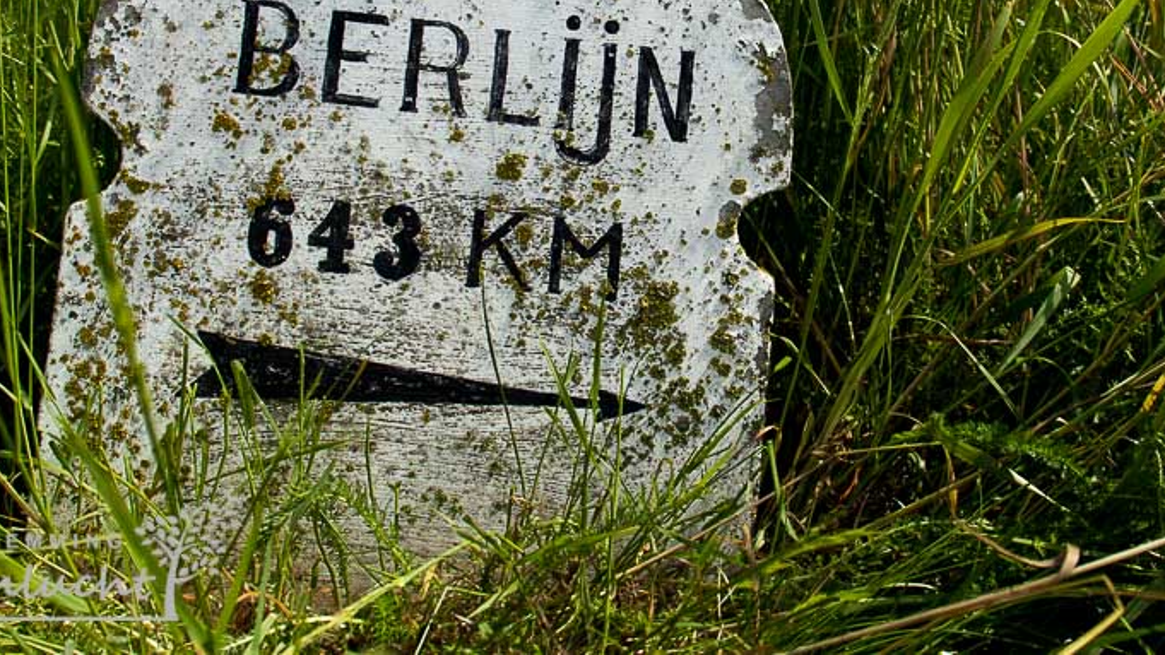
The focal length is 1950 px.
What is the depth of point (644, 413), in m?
1.280
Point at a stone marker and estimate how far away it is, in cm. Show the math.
Position in the image: (428, 187)
Edge pixels: (74, 207), (777, 187)
Size in the image = sqrt((777 - 74)^2 + (207 - 187)^2) = 703 px
Actual size ≈ 46.0 cm
Distance from the camera = focal length * actual size / size in the image = 1950 * 46.0 / 703 = 127.6 cm
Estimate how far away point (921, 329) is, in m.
1.327
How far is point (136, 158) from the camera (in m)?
1.258
